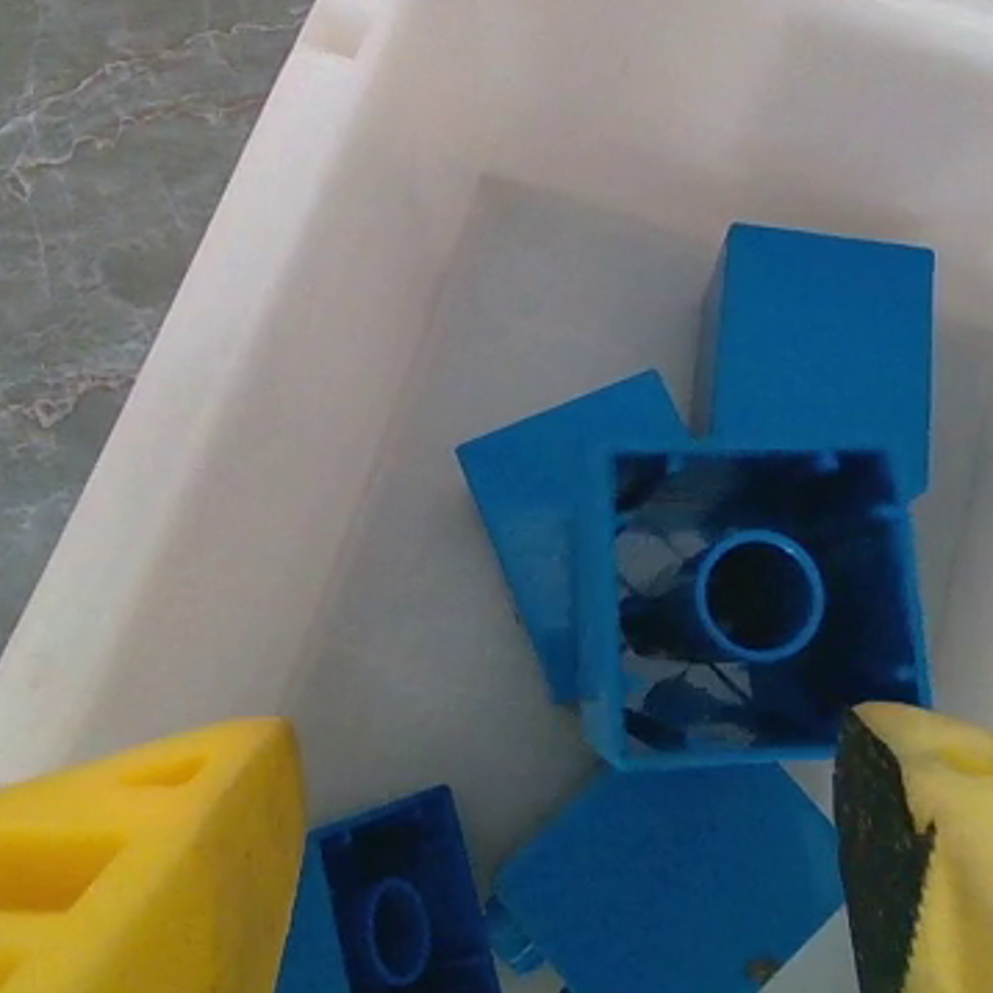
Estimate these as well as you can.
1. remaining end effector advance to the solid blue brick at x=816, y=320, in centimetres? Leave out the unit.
8
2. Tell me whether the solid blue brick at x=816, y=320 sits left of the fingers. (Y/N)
N
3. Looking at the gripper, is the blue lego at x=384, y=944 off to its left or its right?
left
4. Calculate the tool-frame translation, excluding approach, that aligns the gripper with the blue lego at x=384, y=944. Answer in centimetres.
2 left and 6 down
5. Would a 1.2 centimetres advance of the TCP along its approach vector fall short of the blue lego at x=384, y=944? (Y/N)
Y
